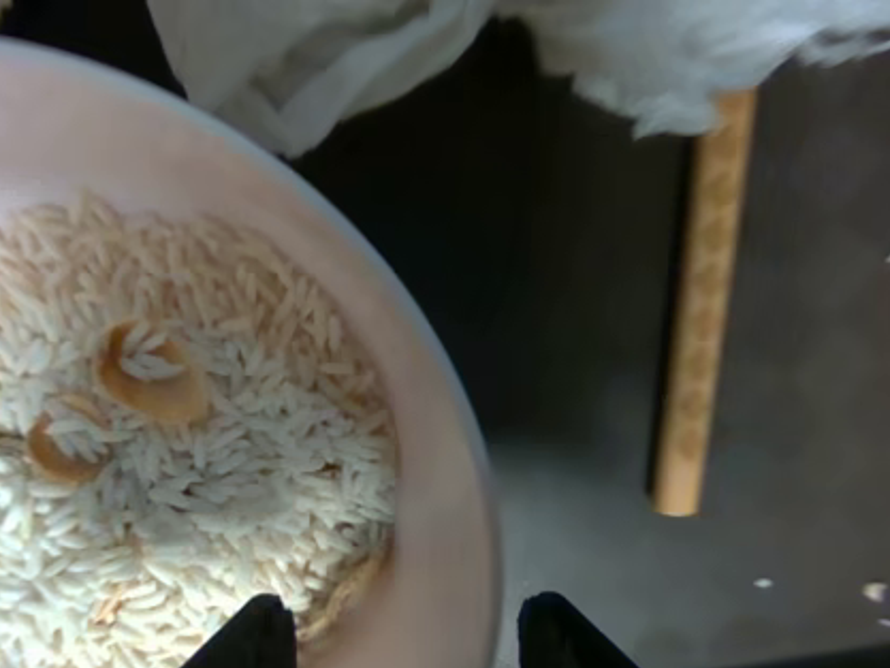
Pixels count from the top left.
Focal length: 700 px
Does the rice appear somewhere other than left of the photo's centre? No
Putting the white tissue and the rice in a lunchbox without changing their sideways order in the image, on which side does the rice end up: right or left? Left
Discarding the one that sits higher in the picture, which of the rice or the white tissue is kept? The rice
